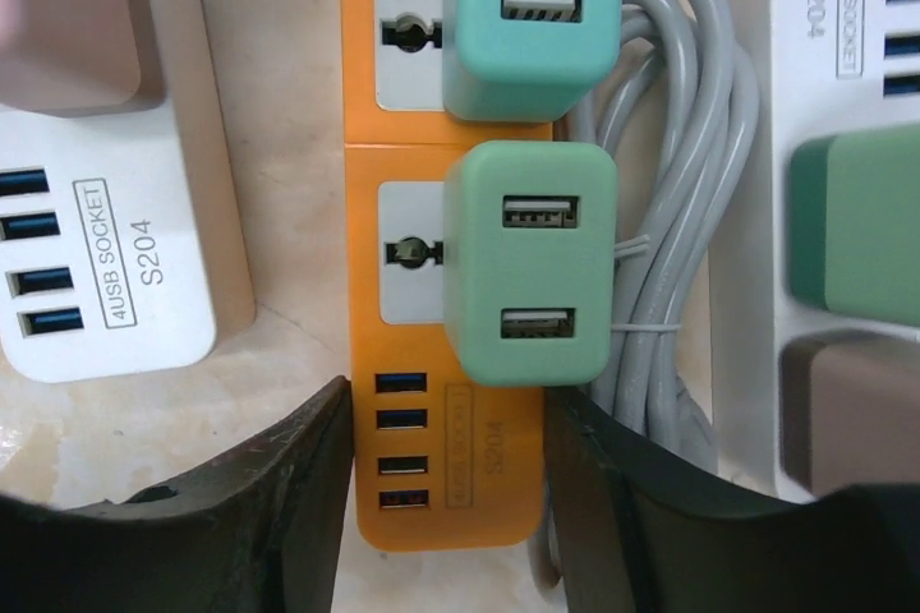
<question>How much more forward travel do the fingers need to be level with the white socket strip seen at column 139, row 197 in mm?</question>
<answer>17</answer>
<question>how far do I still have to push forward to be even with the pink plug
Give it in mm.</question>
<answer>5</answer>
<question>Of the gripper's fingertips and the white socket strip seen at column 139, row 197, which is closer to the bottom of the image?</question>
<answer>the gripper's fingertips</answer>
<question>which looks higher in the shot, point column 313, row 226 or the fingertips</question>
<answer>point column 313, row 226</answer>
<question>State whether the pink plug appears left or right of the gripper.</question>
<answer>left</answer>
